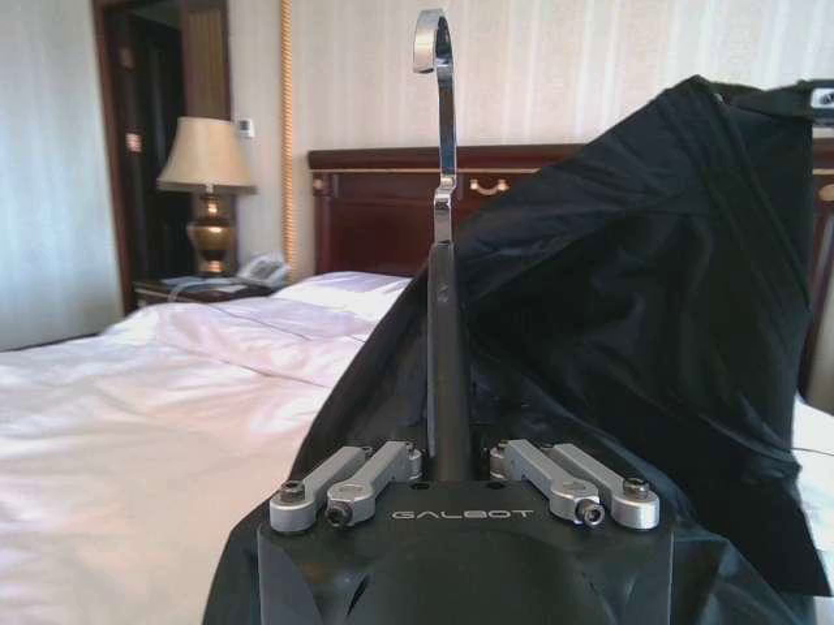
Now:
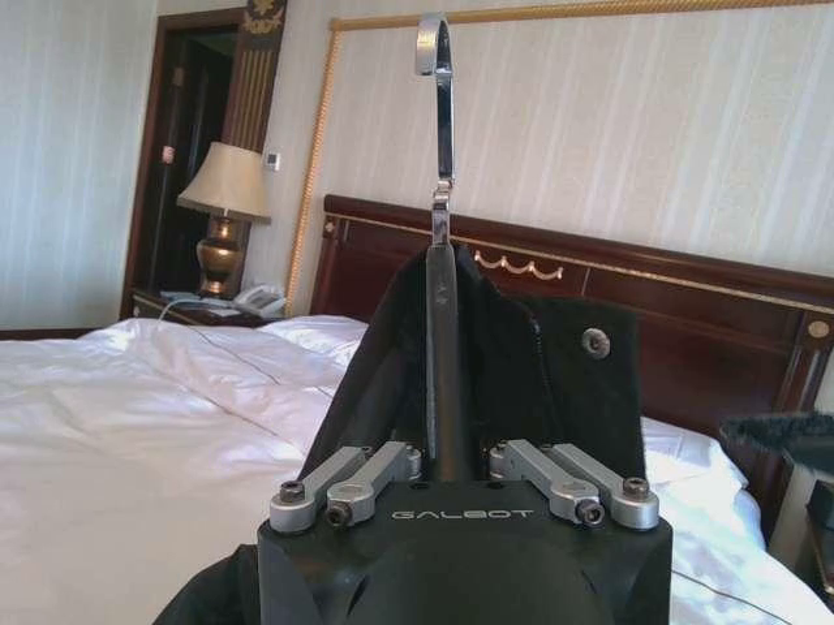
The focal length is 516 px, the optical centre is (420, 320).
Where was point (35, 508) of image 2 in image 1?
[122, 484]
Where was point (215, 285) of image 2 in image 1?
[214, 264]
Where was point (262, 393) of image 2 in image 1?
[297, 351]
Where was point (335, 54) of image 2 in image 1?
[287, 0]
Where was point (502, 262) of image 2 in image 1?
[500, 186]
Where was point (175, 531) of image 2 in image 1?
[260, 483]
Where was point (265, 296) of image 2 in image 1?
[267, 266]
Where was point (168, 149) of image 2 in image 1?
[132, 135]
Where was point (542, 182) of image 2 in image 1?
[528, 96]
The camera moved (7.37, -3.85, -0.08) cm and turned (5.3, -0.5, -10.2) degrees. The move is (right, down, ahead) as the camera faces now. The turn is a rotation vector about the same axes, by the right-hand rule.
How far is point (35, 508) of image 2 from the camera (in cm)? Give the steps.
Same point in image 1: (122, 484)
Lens distortion: small
Corrected for the turn = (122, 484) rotated by (-5.3, 0.5, 10.2) degrees = (90, 480)
Disparity in x = 90 − 35 = 55 px
Pixels from centre = 90 − 420 = -330 px
Depth = (focal length × move right − pixels from centre × move ahead) ÷ disparity = (516 × 7.37 − (-330) × (-0.08)) ÷ 55 = (3802.92 − 26.4) ÷ 55 = 3776.52 ÷ 55 = 68.7 cm
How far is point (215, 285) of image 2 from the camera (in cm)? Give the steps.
Same point in image 1: (214, 264)
Lens distortion: small
Corrected for the turn = (214, 264) rotated by (-5.3, 0.5, 10.2) degrees = (230, 277)
Disparity in x = 230 − 215 = 15 px
Pixels from centre = 230 − 420 = -190 px
Depth = (focal length × move right − pixels from centre × move ahead) ÷ disparity = (516 × 7.37 − (-190) × (-0.08)) ÷ 15 = (3802.92 − 15.2) ÷ 15 = 3787.72 ÷ 15 = 252.5 cm
